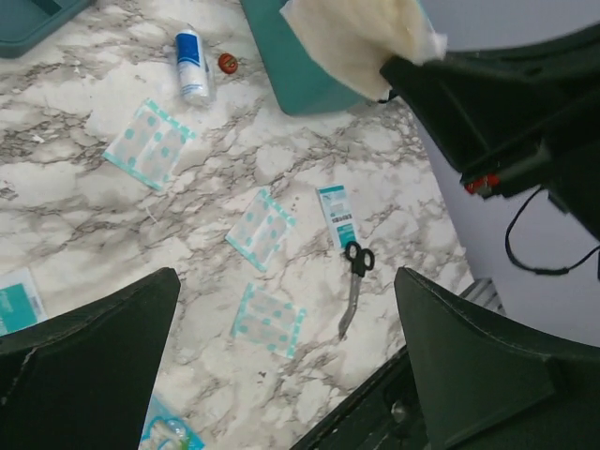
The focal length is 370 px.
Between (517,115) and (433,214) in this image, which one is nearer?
(517,115)

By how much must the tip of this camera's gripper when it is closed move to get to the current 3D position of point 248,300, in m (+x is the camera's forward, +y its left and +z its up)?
(0.284, 0.057, -0.065)

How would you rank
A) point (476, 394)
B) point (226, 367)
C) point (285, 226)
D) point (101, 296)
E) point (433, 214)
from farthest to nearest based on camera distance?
point (433, 214) → point (285, 226) → point (226, 367) → point (101, 296) → point (476, 394)

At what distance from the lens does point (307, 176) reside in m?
0.536

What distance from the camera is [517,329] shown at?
0.084 meters

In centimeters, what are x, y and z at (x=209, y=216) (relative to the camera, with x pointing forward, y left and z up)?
(42.6, 10.9, 1.6)

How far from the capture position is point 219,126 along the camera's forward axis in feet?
1.513

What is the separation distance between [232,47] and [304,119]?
140 millimetres

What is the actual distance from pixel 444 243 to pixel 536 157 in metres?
0.564

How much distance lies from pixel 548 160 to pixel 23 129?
0.410m

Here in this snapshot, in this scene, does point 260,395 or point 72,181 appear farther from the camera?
point 260,395

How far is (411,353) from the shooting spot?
131 millimetres

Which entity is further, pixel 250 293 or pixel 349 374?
pixel 349 374

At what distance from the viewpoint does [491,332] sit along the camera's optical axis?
0.082 metres

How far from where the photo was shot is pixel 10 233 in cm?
30.8

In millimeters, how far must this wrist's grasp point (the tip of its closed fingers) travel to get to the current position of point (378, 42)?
144

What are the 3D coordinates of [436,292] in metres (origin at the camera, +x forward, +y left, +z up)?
(0.113, -0.041, -0.019)

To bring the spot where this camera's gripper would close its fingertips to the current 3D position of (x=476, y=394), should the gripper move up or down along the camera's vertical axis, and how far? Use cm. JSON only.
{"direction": "down", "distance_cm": 1.8}

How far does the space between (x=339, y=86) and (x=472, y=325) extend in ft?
1.448

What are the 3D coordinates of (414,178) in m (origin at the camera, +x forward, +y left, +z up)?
(0.707, -0.215, 0.098)

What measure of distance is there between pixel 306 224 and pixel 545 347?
447 millimetres

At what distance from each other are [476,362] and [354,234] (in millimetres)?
488

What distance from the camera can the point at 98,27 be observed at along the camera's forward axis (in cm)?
39.4

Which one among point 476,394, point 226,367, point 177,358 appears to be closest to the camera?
point 476,394

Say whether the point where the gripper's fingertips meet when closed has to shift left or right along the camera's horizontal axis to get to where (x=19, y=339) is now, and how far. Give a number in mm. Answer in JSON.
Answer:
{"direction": "left", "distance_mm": 54}

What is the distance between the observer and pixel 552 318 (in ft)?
2.372

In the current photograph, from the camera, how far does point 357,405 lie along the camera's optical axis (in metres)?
0.496
